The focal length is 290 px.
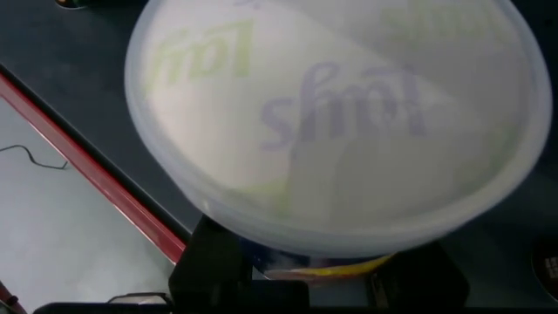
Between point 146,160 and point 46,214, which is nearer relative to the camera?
point 146,160

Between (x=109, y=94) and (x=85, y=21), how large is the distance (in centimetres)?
15.2

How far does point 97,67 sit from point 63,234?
1.107 metres

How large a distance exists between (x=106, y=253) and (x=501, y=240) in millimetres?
1259

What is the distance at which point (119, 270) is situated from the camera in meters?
1.085

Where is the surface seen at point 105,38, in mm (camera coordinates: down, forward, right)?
(-157, 378, -231)

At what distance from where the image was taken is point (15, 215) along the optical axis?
3.871 feet

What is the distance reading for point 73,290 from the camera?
1.065 m

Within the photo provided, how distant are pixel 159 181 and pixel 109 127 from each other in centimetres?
9.5

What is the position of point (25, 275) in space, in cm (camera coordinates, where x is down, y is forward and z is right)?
(45.5, 108.9, -96.6)

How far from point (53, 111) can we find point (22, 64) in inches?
3.83

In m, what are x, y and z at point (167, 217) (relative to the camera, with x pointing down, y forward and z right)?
(0.057, 0.265, -0.102)

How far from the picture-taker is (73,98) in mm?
327

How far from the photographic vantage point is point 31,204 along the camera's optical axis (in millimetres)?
1197

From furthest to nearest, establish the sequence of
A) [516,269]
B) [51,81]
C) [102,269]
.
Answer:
[102,269] → [51,81] → [516,269]

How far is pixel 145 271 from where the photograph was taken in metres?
1.080

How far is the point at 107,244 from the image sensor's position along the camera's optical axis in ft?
3.687

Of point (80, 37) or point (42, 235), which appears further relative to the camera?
point (42, 235)

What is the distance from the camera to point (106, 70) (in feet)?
1.149

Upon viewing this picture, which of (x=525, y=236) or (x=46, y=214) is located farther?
(x=46, y=214)

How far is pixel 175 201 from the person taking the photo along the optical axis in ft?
0.866

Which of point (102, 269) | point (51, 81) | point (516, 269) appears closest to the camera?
point (516, 269)

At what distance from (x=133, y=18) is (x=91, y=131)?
190mm
